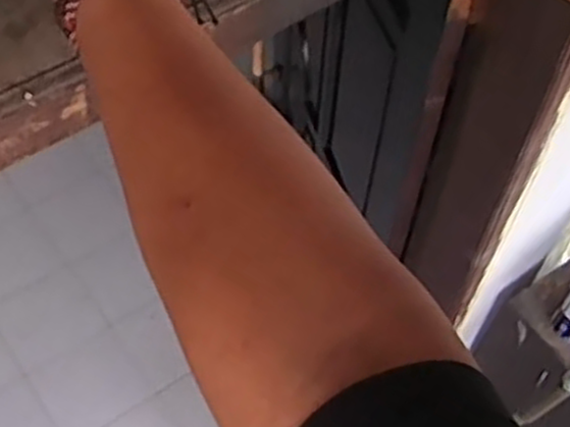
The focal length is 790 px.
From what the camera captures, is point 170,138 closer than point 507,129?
Yes

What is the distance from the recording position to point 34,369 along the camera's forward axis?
242.6 centimetres

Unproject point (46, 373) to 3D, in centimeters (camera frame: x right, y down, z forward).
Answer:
(-72.5, 48.7, 242.7)

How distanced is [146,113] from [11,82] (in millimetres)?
156

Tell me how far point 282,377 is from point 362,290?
3.9 cm

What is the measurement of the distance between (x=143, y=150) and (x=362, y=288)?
0.098m

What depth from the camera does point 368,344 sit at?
9.32 inches

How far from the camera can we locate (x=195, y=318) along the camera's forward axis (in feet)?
0.808

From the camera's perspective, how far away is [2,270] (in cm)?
242.8

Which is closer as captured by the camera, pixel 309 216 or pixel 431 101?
pixel 309 216

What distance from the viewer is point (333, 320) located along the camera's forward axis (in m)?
0.240

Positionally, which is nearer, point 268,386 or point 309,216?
point 268,386

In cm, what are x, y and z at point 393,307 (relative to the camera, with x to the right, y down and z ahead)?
(3.4, 3.0, 25.1)

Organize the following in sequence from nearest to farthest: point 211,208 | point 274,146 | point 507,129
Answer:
point 211,208, point 274,146, point 507,129

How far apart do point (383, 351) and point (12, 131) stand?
0.876 feet

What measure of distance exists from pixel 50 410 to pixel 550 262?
164.9 cm

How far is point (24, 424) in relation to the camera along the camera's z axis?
2.388 meters

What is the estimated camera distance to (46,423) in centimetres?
238.7

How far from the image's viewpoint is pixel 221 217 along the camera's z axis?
256 millimetres

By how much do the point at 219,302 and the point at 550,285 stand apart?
1.310 meters

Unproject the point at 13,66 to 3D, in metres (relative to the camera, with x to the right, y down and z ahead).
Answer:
(-0.142, -0.077, 0.420)

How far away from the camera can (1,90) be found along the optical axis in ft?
1.351

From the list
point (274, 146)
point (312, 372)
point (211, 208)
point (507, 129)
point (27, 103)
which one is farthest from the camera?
point (507, 129)
